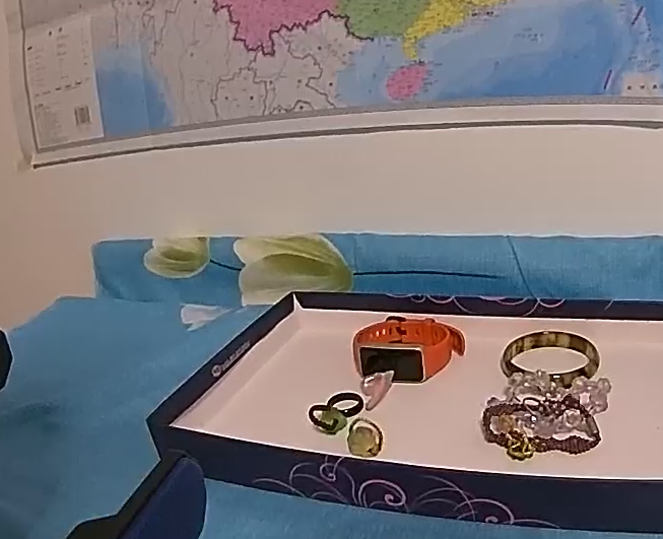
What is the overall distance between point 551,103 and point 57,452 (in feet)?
1.420

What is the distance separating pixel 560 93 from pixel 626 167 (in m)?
0.078

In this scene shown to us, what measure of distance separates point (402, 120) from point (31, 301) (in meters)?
0.604

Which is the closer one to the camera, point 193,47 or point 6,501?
point 6,501

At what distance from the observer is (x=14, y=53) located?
0.689 meters

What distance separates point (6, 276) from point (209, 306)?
459 millimetres

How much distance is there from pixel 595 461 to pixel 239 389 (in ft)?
0.754

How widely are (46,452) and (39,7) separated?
539mm

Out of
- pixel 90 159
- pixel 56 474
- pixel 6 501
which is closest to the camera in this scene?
pixel 6 501

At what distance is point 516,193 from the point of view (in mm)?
485

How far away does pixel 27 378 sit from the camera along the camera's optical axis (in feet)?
1.538

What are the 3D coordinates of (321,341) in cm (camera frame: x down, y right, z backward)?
(5.3, -0.8, -46.2)

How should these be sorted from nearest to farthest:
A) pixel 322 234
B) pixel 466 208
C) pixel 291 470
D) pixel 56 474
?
pixel 291 470 → pixel 56 474 → pixel 466 208 → pixel 322 234

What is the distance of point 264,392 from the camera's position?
0.403m

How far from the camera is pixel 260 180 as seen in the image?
0.586 metres

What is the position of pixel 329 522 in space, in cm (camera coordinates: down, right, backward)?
(11.9, -0.4, -28.0)

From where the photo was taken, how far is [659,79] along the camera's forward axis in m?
0.405

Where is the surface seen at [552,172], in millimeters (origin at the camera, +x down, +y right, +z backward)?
(-78, 173, -466)

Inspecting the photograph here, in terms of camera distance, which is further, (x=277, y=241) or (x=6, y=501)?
(x=277, y=241)

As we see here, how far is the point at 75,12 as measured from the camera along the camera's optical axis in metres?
0.624

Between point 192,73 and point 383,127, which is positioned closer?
point 383,127

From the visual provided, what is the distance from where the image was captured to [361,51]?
0.500 meters

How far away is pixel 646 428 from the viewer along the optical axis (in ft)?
0.968
